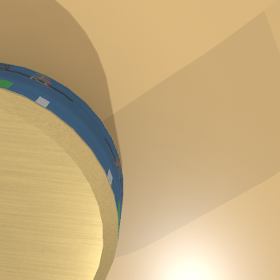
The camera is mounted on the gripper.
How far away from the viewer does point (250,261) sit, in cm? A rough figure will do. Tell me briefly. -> The range from the camera to point (250,261) is 17 cm.
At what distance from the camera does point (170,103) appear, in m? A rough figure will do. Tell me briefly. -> In this image, the depth of point (170,103) is roughly 0.15 m.
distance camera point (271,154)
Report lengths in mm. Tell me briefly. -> Along the camera's viewing axis, point (271,154) is 153 mm out.
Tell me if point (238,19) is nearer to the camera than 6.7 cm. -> No.
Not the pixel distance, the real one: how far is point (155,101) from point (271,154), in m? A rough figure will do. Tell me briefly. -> Point (155,101) and point (271,154) sit about 0.04 m from each other.
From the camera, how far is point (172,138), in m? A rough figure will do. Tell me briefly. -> The camera is separated from point (172,138) by 0.15 m.
